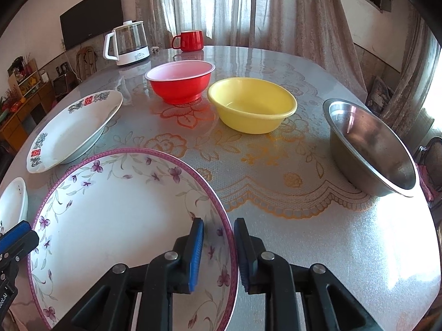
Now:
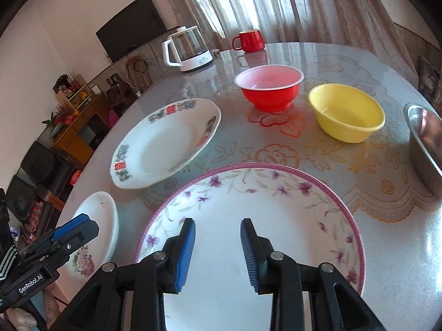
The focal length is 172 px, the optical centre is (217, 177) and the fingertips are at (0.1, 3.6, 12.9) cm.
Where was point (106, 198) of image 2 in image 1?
[21, 184]
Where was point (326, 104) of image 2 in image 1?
[231, 96]
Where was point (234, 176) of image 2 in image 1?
[113, 162]
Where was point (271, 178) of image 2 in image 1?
[145, 164]
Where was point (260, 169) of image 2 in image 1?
[135, 155]
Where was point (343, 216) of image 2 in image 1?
[212, 205]
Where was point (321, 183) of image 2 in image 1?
[191, 168]
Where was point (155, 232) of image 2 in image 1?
[47, 214]
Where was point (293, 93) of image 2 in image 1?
[201, 86]
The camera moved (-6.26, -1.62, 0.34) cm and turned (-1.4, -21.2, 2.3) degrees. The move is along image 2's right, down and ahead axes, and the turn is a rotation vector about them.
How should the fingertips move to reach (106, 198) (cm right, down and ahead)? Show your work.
Match in image 1: (21, 184)
Lens distortion: too large to triangulate
Depth ≈ 22.8 cm
Right of the camera ≈ -17.4 cm
Down from the camera ≈ 3.3 cm
Offset = (right, down, depth) - fingertips = (-17.4, 3.3, 22.8) - (0.1, 3.6, 12.9) = (-17.5, -0.3, 9.9) cm
If I closed now, would that point be between the fingertips? no
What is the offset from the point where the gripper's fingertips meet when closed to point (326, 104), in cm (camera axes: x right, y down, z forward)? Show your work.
Match in image 1: (231, 96)
Lens distortion: too large to triangulate
Depth ≈ 20.7 cm
Right of the camera ≈ 16.6 cm
Down from the camera ≈ -11.1 cm
Offset = (right, down, depth) - fingertips = (16.6, -11.1, 20.7) - (0.1, 3.6, 12.9) = (16.5, -14.7, 7.8) cm
If I closed now, would that point be between the fingertips? no
